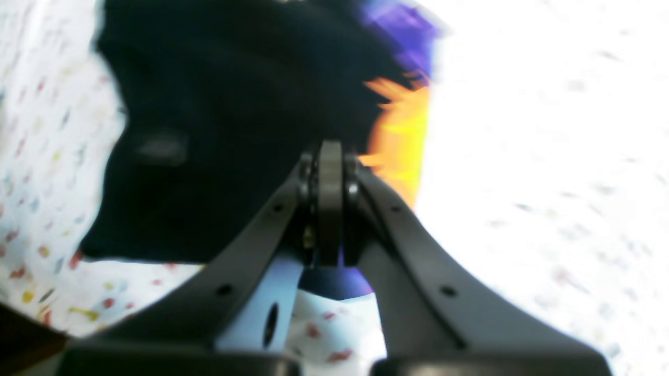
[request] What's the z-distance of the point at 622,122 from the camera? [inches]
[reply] Roughly 8.3 inches.
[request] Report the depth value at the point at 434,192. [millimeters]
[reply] Around 222 millimeters.
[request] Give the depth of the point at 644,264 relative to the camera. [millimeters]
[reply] That's 214 millimeters.
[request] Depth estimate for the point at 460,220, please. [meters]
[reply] 0.222 meters.
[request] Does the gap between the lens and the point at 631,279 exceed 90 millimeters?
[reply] yes
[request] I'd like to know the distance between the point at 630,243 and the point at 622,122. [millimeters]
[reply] I get 91 millimeters.
